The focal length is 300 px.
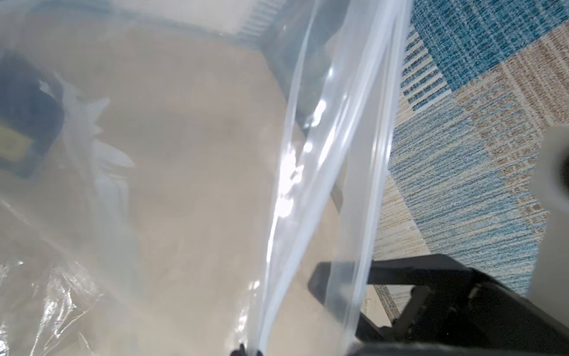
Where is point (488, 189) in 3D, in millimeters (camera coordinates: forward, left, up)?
(513, -318, -19)

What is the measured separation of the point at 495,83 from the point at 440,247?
0.853 ft

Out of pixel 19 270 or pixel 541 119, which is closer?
pixel 19 270

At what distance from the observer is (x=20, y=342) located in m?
0.207

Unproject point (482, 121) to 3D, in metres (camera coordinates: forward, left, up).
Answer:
(0.506, -0.300, 0.080)

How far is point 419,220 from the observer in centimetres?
58.3

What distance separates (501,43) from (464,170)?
17.4 centimetres

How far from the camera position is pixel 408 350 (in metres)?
0.099

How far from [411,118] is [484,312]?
0.465 metres

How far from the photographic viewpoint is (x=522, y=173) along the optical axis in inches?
19.11

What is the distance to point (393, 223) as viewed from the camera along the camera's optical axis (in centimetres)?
61.4

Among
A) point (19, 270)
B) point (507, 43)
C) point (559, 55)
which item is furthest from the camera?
point (507, 43)

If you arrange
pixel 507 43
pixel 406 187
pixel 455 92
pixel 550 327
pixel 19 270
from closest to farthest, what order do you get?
1. pixel 550 327
2. pixel 19 270
3. pixel 507 43
4. pixel 455 92
5. pixel 406 187

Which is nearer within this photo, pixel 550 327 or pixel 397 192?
pixel 550 327

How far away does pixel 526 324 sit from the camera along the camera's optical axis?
131 millimetres

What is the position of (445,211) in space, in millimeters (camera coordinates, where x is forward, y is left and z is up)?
(554, -276, -58)

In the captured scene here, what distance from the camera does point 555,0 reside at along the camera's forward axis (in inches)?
17.50

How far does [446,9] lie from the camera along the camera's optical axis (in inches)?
20.28

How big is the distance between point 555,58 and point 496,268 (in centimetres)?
29.4

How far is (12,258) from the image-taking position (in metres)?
0.225

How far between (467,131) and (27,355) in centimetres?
61.9

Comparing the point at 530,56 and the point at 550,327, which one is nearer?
the point at 550,327

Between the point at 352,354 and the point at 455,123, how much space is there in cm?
51.3
